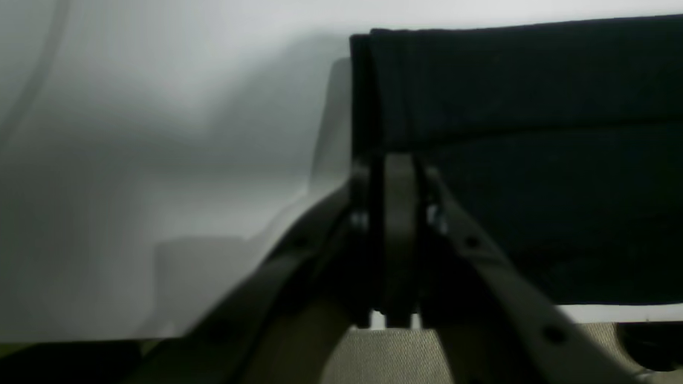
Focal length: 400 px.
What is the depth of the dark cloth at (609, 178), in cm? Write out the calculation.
True size ≈ 14.2 cm
Edges: (602, 20), (616, 303)
Size in the image = √((616 - 602)² + (303 - 20)²) = 283 px
Depth = focal length × true size / size in the image = 400 × 14.2 / 283 = 20.1 cm
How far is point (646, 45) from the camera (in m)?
0.204
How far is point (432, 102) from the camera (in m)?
0.188
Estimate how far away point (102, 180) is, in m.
0.225
